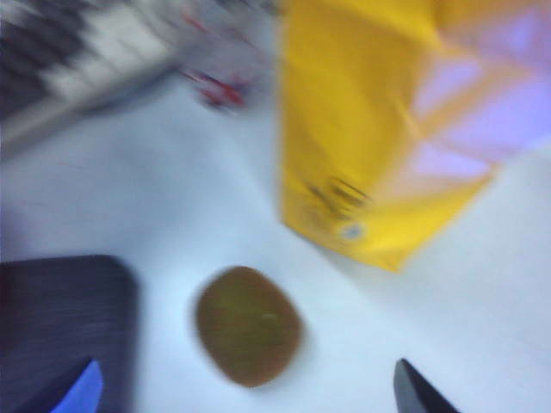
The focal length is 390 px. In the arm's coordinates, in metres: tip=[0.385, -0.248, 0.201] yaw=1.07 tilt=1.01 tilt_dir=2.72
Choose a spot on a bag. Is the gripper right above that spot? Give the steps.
Bag: at (362, 129)
Spot straight below the gripper: (297, 400)
Error right in the image ≈ 0.034 m
Error up in the image ≈ 0.079 m
Image right, in the arm's axes = (cos(yaw), sin(yaw)) = (cos(1.07), sin(1.07)) = (0.480, 0.877)
Image up, in the arm's axes = (-sin(yaw), cos(yaw)) = (-0.877, 0.480)
Move = error right × image right + error up × image up = 0.034 × (0.480, 0.877) + 0.079 × (-0.877, 0.480) = (-0.053, 0.068) m
Goal = tip + move = (0.385, -0.248) + (-0.053, 0.068) = (0.332, -0.180) m
Distance to move = √((-0.053)² + 0.068²) = 0.086 m
Lined up (within 0.02 m)? 0.086 ≥ 0.02, so no
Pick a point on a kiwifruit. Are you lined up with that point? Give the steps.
Kiwifruit: at (248, 325)
Spot straight below the gripper: (297, 400)
Error right in the image ≈ -0.023 m
Error up in the image ≈ 0.034 m
Image right, in the arm's axes = (cos(yaw), sin(yaw)) = (cos(1.07), sin(1.07)) = (0.480, 0.877)
Image up, in the arm's axes = (-sin(yaw), cos(yaw)) = (-0.877, 0.480)
Move = error right × image right + error up × image up = -0.023 × (0.480, 0.877) + 0.034 × (-0.877, 0.480) = (-0.041, -0.004) m
Goal = tip + move = (0.385, -0.248) + (-0.041, -0.004) = (0.344, -0.252) m
Distance to move = √((-0.041)² + (-0.004)²) = 0.041 m
Lined up (within 0.02 m)? 0.041 ≥ 0.02, so no
